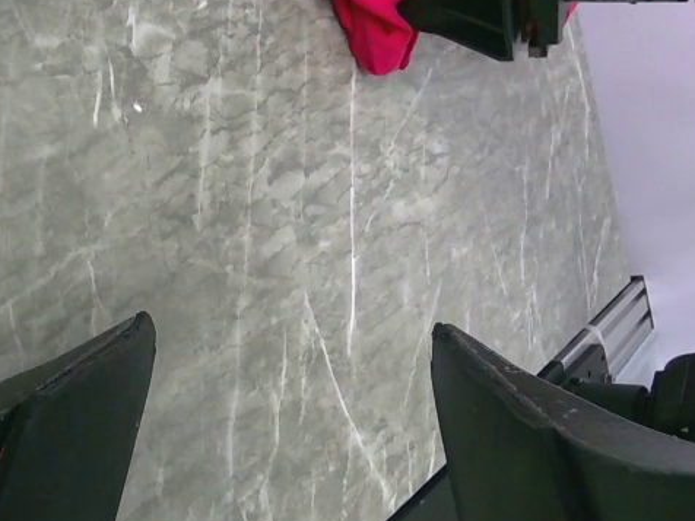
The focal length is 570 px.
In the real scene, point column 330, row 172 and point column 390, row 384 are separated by 13 cm, point to point.
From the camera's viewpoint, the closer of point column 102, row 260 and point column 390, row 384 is point column 102, row 260.
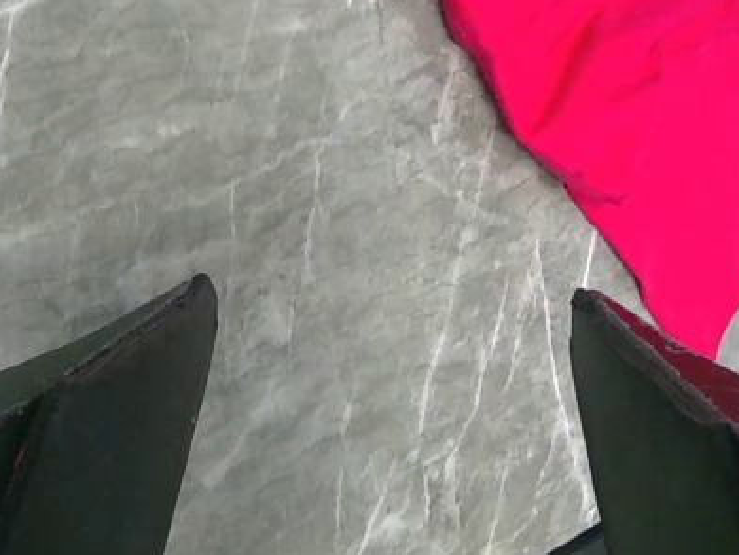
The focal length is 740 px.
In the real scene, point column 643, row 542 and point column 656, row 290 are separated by 30 cm, point to point.
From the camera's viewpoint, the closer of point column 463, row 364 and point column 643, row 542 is point column 643, row 542.
